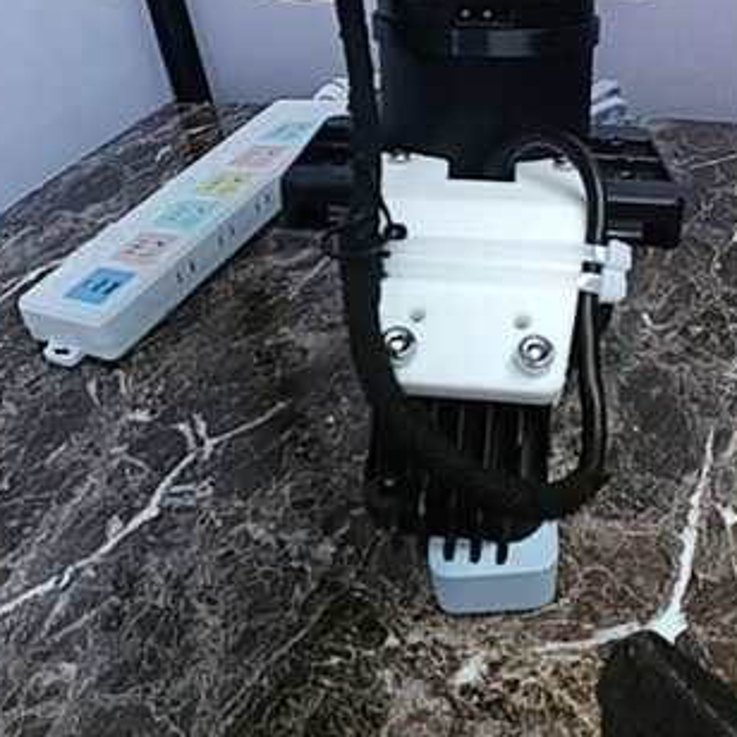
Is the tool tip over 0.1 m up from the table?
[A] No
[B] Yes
B
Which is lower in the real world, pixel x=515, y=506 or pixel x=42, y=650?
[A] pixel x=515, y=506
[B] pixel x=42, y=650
B
